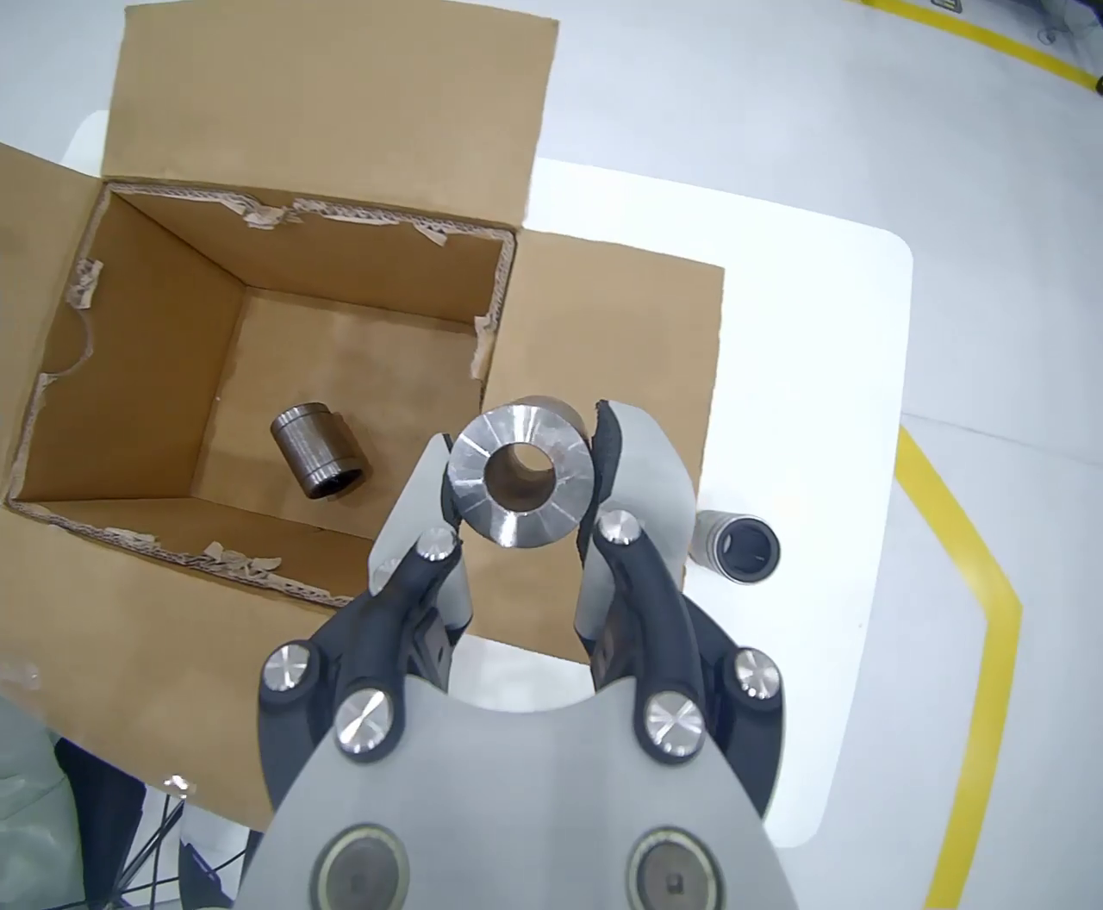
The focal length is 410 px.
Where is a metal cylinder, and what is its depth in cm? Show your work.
Pixel: (323, 459)
Endpoints: (293, 406), (341, 490)
Span in the image = sqrt((341 - 293)^2 + (490 - 406)^2) = 97 px
True span: about 8.3 cm
Distance = focal length * true span / span in the image = 410 * 8.3 / 97 = 35.1 cm
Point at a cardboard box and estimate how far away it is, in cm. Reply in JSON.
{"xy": [304, 216], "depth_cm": 25.9}
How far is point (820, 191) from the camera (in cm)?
105.4
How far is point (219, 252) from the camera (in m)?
0.34
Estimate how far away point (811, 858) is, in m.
0.82
